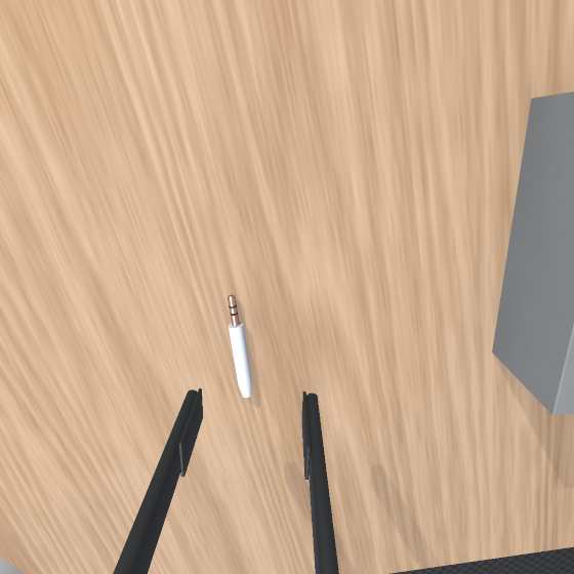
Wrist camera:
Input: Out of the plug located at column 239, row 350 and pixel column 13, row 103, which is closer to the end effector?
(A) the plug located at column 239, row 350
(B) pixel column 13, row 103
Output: (A)
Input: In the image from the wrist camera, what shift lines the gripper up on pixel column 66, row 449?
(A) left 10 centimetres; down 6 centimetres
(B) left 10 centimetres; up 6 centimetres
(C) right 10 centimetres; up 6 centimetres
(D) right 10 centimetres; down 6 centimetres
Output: (A)
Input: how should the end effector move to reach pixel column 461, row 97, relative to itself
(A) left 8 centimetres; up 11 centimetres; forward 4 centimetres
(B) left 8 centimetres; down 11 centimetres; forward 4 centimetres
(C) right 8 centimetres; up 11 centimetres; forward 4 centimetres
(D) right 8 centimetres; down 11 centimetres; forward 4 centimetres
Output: (C)
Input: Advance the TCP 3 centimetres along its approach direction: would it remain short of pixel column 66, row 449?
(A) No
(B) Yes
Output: (B)
